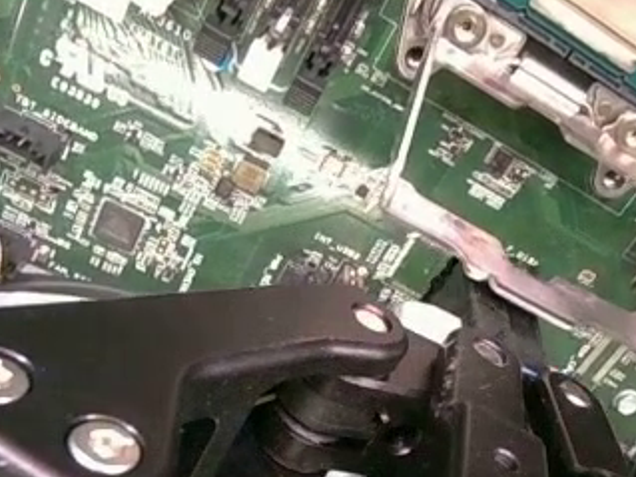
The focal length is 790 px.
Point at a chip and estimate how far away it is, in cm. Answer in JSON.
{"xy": [118, 228], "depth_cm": 20.0}
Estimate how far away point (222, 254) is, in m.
0.205
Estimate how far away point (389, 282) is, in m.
0.210
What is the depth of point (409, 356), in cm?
12.3
